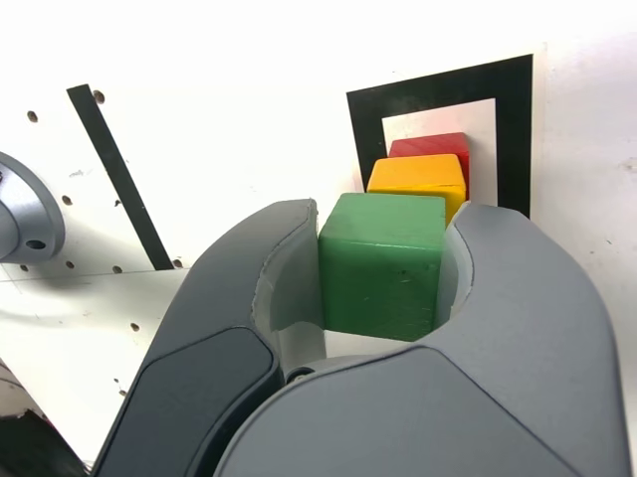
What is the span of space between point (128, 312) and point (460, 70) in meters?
0.34

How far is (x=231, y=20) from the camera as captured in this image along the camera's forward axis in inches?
8.68

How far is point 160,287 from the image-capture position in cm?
34.0

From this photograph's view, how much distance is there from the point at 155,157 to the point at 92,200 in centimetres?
7.8

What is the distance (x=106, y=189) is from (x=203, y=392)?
28.4 centimetres

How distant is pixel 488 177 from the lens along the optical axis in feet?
0.75

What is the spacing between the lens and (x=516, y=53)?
0.20 m

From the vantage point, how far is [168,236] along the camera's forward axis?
1.014ft

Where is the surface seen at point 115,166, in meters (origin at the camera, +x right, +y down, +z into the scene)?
(-0.149, -0.054, 0.288)

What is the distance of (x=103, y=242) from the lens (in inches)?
12.97

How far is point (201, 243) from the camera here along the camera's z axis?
0.30 meters

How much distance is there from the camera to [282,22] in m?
0.21

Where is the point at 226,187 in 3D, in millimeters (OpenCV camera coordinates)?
(-63, -37, 275)

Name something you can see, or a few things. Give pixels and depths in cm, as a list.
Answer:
- green cube (383, 263): 11.2 cm
- red cube (430, 144): 21.2 cm
- yellow cube (418, 180): 16.3 cm

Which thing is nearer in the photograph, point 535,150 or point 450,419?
point 450,419

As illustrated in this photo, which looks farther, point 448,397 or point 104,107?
point 104,107

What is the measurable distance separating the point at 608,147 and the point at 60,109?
35.0 centimetres

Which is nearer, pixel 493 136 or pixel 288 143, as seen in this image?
pixel 493 136
